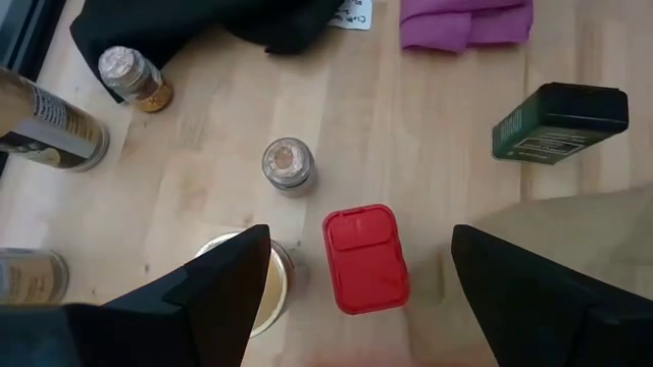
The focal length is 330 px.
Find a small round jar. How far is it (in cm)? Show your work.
Location: (289, 161)
Opposite edges: (272, 185), (309, 148)
Apparent span = sqrt((309 - 272)**2 + (185 - 148)**2) = 52 px
Actual span ~ 3.9 cm
Distance from the camera = focal length * actual span / apparent span = 330 * 3.9 / 52 = 24.8 cm
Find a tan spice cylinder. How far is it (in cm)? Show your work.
Location: (51, 133)
Opposite edges: (26, 158), (59, 97)
Apparent span = sqrt((59 - 26)**2 + (158 - 97)**2) = 69 px
Actual span ~ 5.5 cm
Distance from the camera = focal length * actual span / apparent span = 330 * 5.5 / 69 = 26.3 cm
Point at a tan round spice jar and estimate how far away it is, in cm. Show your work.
Location: (130, 74)
Opposite edges: (121, 96), (150, 61)
Apparent span = sqrt((150 - 121)**2 + (96 - 61)**2) = 45 px
Actual span ~ 3.9 cm
Distance from the camera = focal length * actual span / apparent span = 330 * 3.9 / 45 = 28.6 cm
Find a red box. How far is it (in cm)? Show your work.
Location: (370, 283)
Opposite edges: (357, 208), (375, 310)
Apparent span = sqrt((375 - 357)**2 + (310 - 208)**2) = 104 px
Actual span ~ 6.4 cm
Distance from the camera = focal length * actual span / apparent span = 330 * 6.4 / 104 = 20.3 cm
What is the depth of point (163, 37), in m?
0.299
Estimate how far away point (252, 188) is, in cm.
30.7
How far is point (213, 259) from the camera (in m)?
0.078
